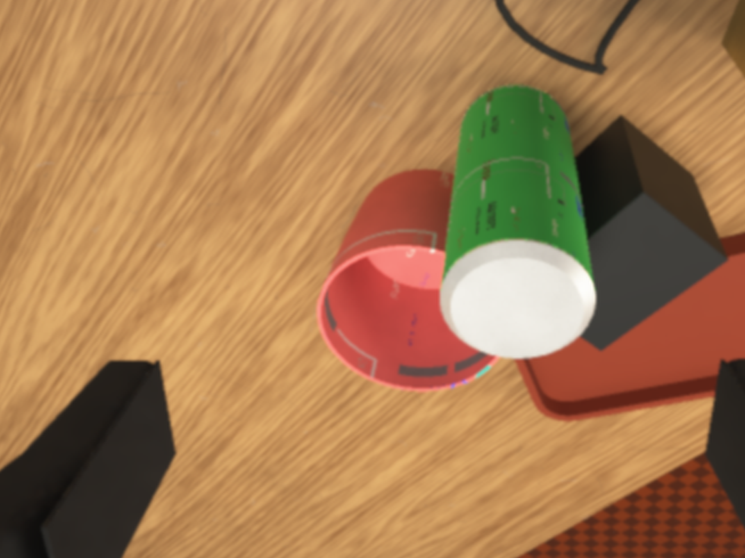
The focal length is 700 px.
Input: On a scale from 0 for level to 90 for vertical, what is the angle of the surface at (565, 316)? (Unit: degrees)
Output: 0°.
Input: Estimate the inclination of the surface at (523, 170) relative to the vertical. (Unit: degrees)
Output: 0°.
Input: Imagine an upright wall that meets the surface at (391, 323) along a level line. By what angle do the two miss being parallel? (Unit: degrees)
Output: 5°.
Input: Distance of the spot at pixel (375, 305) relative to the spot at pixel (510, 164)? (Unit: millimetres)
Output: 146 mm.
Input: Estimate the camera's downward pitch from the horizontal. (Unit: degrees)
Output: 50°.
